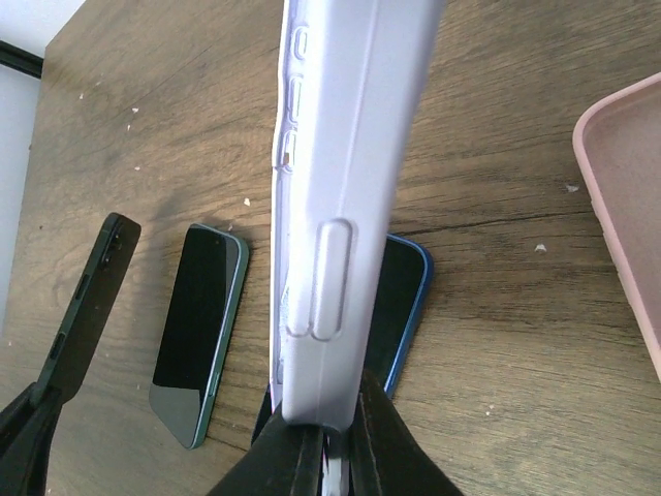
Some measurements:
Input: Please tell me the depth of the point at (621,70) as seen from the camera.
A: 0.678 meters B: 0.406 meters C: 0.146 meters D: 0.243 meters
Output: C
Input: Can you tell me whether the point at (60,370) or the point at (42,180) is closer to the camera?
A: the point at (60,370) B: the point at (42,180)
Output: A
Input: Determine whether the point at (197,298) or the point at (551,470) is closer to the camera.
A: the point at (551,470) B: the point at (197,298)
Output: A
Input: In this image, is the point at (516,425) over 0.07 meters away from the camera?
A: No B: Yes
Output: B
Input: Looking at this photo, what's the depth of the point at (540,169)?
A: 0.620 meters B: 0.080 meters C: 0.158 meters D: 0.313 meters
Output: C
